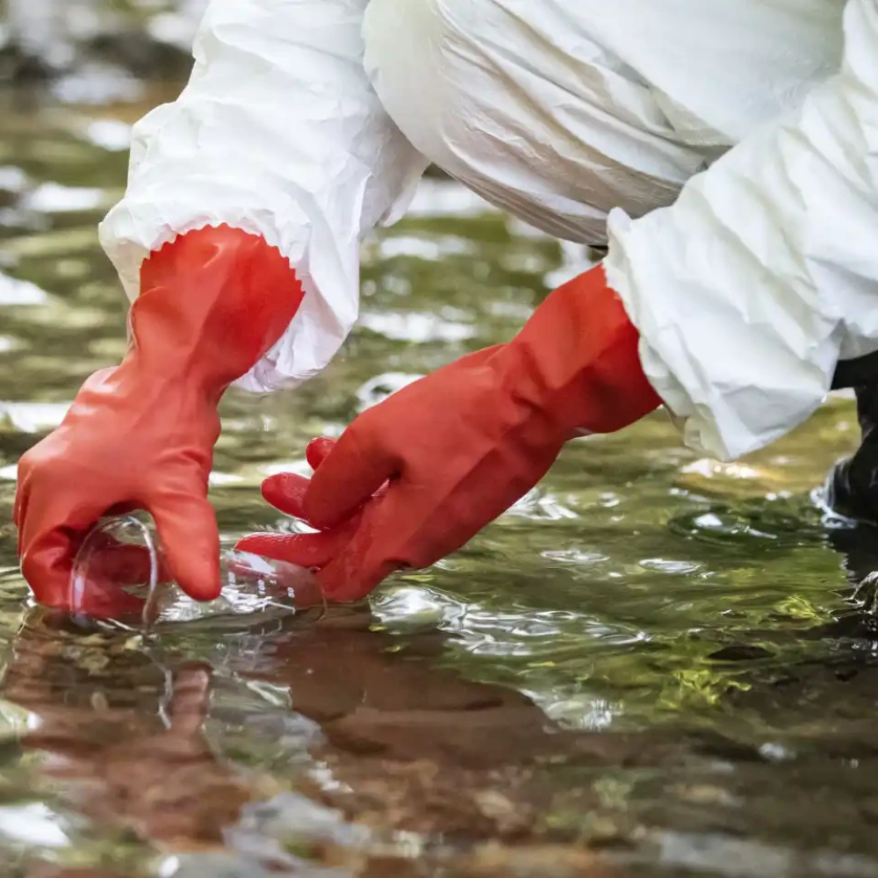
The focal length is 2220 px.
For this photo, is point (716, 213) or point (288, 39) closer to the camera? point (716, 213)
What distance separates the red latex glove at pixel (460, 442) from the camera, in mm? 1187 millimeters
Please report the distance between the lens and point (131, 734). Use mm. 1092 millimeters
